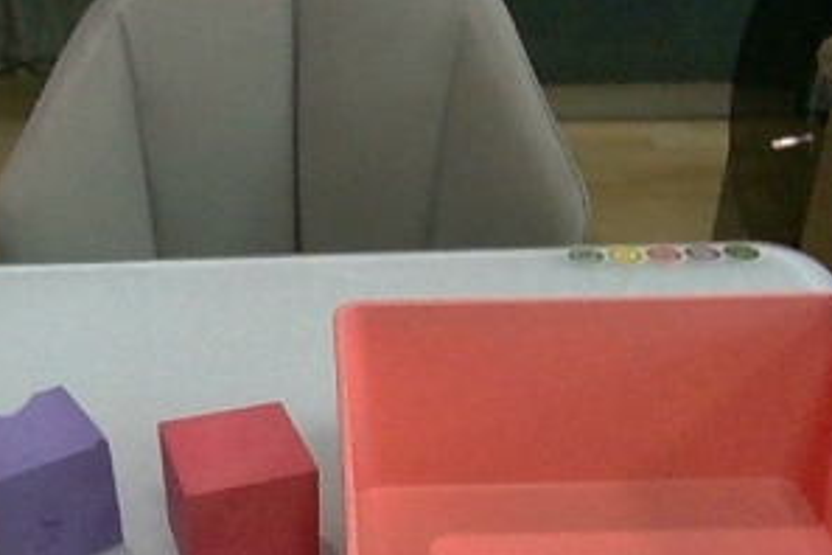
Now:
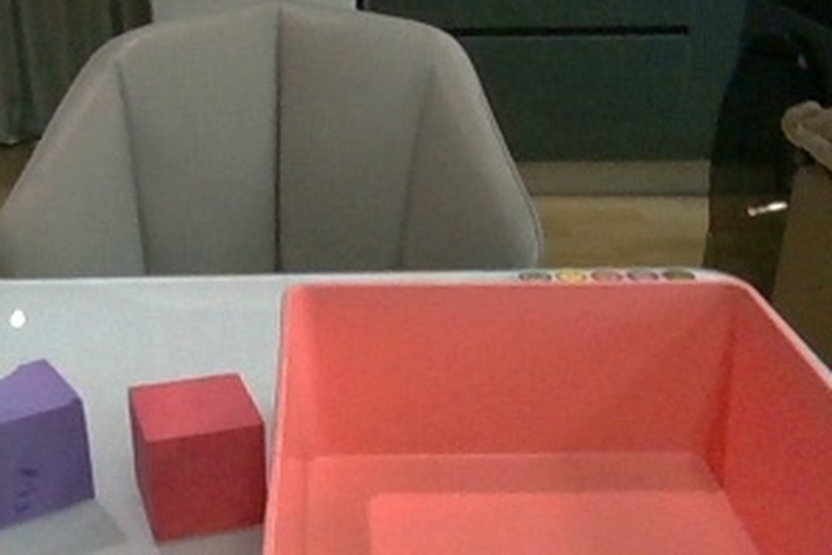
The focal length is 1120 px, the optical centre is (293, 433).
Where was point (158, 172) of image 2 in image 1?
[166, 134]
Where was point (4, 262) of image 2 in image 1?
[2, 239]
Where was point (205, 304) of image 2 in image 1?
[228, 293]
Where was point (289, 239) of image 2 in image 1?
[309, 210]
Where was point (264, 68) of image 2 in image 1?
[280, 17]
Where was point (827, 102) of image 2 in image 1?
out of view
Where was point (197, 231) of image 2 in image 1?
[210, 197]
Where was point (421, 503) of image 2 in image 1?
[489, 546]
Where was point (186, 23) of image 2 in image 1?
out of view
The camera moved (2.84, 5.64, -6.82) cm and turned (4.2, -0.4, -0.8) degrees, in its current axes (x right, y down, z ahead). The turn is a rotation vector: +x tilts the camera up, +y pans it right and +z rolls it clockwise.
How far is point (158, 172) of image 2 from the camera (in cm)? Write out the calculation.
In image 1: (166, 134)
Lens distortion: small
Corrected for the turn = (166, 134) rotated by (-4.2, 0.4, 0.8) degrees = (180, 219)
Shift in y = 219 - 172 = 47 px
Pixels from centre = 219 - 433 = -214 px
Depth = (focal length * move down - pixels from centre * move ahead) / shift = (1120 * 5.64 - (-214) * (-6.82)) / 47 = (6316.8 - 1459.48) / 47 = 4857.32 / 47 = 103.3 cm
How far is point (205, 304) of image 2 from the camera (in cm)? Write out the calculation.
In image 1: (228, 293)
Lens distortion: small
Corrected for the turn = (228, 293) rotated by (-4.2, 0.4, 0.8) degrees = (238, 375)
Shift in y = 375 - 304 = 71 px
Pixels from centre = 375 - 433 = -58 px
Depth = (focal length * move down - pixels from centre * move ahead) / shift = (1120 * 5.64 - (-58) * (-6.82)) / 71 = (6316.8 - 395.56) / 71 = 5921.24 / 71 = 83.4 cm
